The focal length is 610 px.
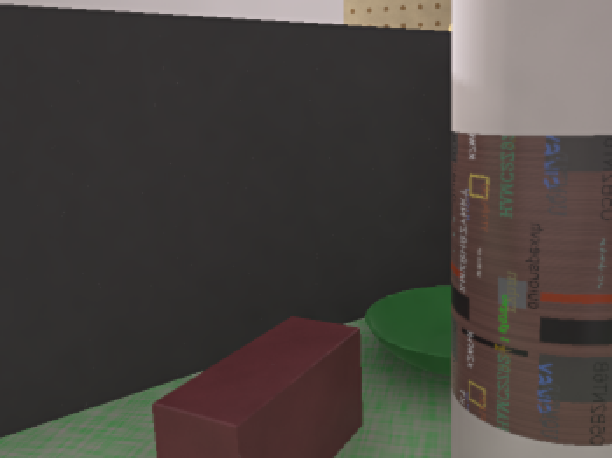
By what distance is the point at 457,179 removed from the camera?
0.242 m

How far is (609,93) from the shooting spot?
0.196 meters

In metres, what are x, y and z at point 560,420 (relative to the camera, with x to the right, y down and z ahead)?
(0.095, 0.071, 0.223)

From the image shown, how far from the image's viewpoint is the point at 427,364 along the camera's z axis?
346mm

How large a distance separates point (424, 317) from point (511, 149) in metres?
0.244

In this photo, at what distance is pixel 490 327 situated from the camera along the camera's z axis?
233 millimetres

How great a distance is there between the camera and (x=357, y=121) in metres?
0.440

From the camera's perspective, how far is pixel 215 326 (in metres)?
0.397

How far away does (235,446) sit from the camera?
0.225 m

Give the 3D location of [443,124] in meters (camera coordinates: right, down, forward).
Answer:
(0.114, -0.086, 0.495)

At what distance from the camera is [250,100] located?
0.386m

